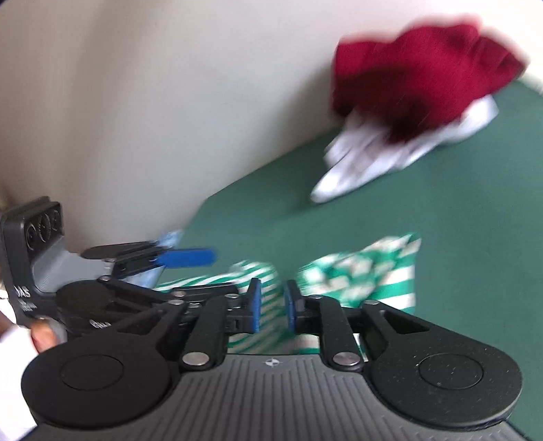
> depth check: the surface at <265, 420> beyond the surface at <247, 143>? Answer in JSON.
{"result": false}
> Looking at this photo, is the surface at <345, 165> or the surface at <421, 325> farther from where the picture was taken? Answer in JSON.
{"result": "surface at <345, 165>"}
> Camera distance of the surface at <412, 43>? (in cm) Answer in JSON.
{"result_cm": 21.3}
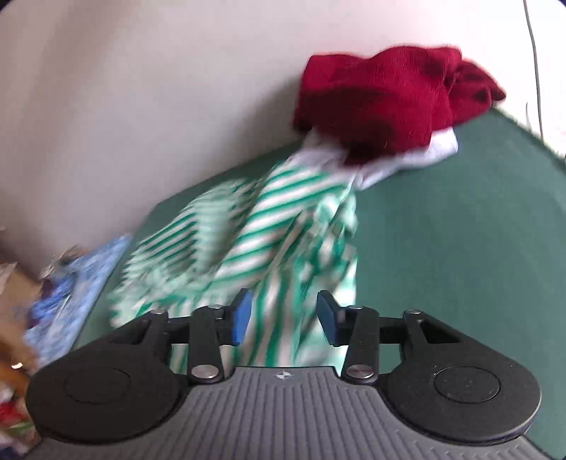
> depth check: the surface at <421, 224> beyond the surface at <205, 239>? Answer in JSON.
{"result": false}
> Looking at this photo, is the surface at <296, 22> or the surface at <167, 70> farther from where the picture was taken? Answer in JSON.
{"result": "surface at <167, 70>"}
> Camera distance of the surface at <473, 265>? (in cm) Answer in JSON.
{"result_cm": 16.1}
